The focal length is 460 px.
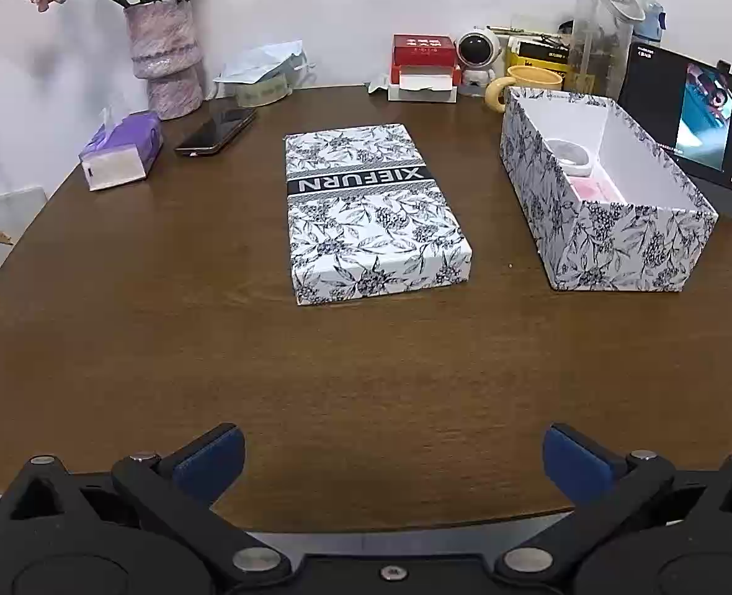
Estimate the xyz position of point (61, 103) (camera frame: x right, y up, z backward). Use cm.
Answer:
(-69.4, 44.0, -81.3)

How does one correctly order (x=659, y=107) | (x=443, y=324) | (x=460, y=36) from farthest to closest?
(x=460, y=36) → (x=659, y=107) → (x=443, y=324)

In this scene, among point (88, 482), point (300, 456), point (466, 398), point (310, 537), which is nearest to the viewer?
point (88, 482)

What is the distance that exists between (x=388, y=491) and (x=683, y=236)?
34.0 centimetres

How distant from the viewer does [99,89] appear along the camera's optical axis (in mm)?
800

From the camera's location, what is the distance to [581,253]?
1.233 feet

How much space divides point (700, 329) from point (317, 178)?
43.1cm

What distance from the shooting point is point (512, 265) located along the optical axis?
0.437 m

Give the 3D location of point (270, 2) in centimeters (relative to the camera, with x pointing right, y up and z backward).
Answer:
(-18.3, 54.1, -71.2)

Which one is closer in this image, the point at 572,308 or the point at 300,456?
the point at 300,456

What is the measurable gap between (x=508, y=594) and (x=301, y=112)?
0.772 meters

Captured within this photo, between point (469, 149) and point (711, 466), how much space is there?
50.1cm

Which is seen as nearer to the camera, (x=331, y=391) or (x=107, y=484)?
(x=107, y=484)

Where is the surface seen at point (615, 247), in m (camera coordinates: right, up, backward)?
(0.221, 0.046, -0.368)

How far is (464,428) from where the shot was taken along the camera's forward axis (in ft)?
1.045

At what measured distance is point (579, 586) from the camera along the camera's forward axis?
1.86 inches

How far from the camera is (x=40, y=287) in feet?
1.494

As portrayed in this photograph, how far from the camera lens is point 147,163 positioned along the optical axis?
60.7 cm

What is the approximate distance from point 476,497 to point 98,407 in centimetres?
30.9

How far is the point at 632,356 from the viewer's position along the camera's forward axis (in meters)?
0.353

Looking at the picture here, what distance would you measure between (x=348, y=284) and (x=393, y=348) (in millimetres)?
70

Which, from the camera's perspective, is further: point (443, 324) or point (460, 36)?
point (460, 36)

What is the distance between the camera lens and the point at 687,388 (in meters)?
0.324
